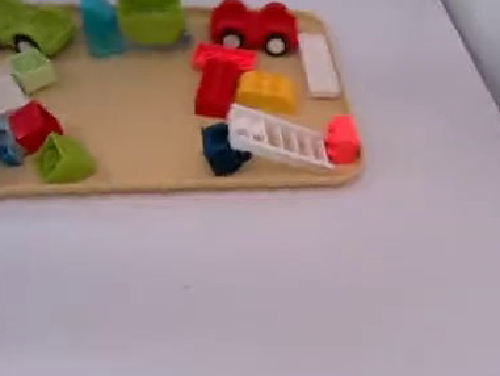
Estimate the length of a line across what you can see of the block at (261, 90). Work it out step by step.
Physical span ≈ 5.8 cm
Edge pixels: (237, 85), (295, 97)
Span in the image = sqrt((295 - 237)^2 + (97 - 85)^2) = 59 px
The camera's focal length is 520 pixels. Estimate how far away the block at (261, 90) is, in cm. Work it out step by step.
Depth = focal length * physical span / span in the image = 520 * 5.8 / 59 = 51.1 cm
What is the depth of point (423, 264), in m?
0.436
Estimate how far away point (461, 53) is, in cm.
62.6
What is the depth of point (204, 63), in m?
0.526
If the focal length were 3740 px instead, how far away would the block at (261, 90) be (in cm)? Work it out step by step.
Depth = focal length * physical span / span in the image = 3740 * 5.8 / 59 = 367.7 cm
